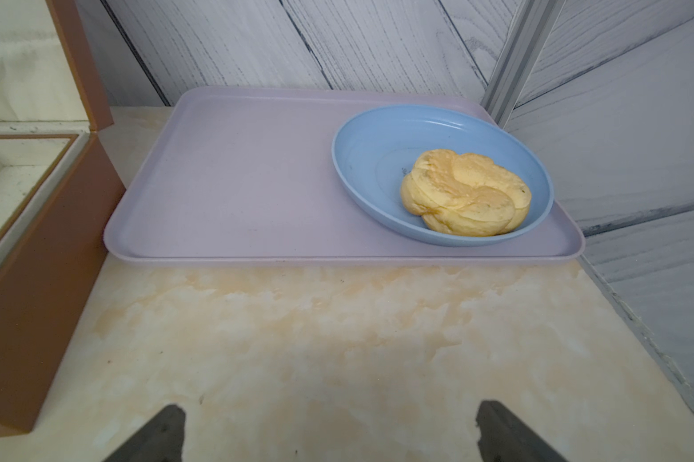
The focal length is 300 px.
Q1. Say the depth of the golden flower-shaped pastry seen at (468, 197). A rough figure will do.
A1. 0.22 m

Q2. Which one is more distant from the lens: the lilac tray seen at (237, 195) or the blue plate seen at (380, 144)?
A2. the blue plate

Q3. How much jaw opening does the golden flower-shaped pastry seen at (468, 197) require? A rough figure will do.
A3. 0.09 m

